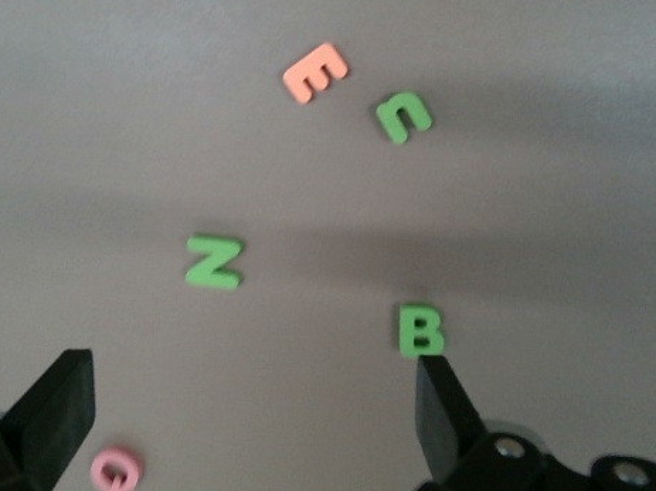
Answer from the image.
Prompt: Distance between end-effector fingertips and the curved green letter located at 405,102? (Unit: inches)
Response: 7.0

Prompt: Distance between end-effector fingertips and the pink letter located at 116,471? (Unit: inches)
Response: 10.4

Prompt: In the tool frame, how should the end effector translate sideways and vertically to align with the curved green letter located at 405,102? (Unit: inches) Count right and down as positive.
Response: [2.8, -3.5]

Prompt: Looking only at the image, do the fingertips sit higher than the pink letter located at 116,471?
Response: yes

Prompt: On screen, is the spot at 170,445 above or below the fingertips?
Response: below

